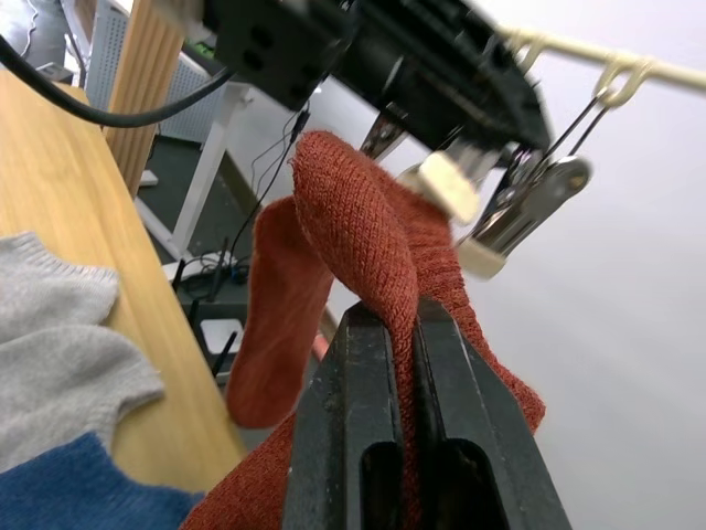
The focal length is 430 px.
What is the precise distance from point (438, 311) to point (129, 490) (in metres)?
0.20

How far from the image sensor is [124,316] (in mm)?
311

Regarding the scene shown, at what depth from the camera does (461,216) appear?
12.3cm

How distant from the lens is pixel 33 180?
36.9 centimetres

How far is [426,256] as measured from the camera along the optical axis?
0.361 feet

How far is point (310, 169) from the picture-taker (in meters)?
0.10

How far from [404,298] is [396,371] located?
0.045ft

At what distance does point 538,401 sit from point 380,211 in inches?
2.16

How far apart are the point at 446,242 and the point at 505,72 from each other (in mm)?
52

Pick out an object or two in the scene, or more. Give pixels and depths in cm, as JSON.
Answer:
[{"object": "rust red sock", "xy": [353, 211], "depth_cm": 8.9}]

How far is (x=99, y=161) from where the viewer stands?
0.42m

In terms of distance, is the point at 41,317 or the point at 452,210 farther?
the point at 41,317

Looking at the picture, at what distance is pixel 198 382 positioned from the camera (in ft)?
1.01

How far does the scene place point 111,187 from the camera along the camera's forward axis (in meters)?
0.41

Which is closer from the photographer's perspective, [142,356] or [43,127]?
[142,356]

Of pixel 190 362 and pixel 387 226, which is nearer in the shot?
pixel 387 226

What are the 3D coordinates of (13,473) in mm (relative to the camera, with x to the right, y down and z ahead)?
(-151, 95, 189)

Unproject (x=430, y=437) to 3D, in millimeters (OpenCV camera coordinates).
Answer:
(11, 26, 62)
